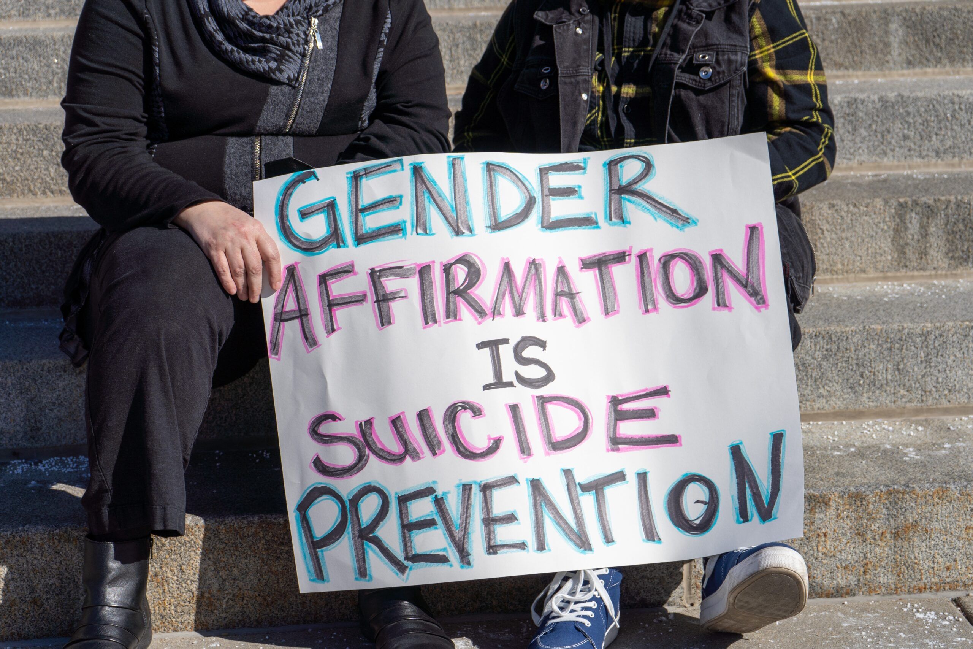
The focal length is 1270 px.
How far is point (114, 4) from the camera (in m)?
1.48
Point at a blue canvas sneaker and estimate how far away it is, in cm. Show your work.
Location: (752, 588)
Opposite edges: (699, 608), (807, 566)
Span in the image = √((807 - 699)² + (608 - 566)²) = 116 px
Real span ≈ 12.6 cm
Distance from the camera = focal length × real span / span in the image = 1270 × 12.6 / 116 = 137.9 cm
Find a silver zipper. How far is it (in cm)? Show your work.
Location: (303, 73)
Opposite edges: (288, 132), (315, 18)
Span in the image = √((315 - 288)² + (132 - 18)²) = 117 px
Real span ≈ 14.4 cm
Distance from the camera = focal length × real span / span in the image = 1270 × 14.4 / 117 = 156.3 cm
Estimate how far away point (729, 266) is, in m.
1.43
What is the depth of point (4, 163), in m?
2.01
